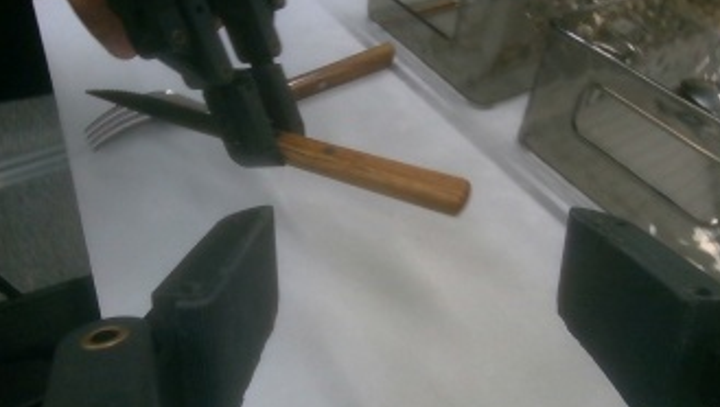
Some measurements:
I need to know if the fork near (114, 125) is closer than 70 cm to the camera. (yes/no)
yes

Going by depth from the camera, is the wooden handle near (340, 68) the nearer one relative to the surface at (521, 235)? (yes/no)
no

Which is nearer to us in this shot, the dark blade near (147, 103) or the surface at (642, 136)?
the surface at (642, 136)

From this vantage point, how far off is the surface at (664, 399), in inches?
2.7 in

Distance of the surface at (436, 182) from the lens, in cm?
18.4 cm

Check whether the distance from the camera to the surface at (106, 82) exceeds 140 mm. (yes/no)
yes

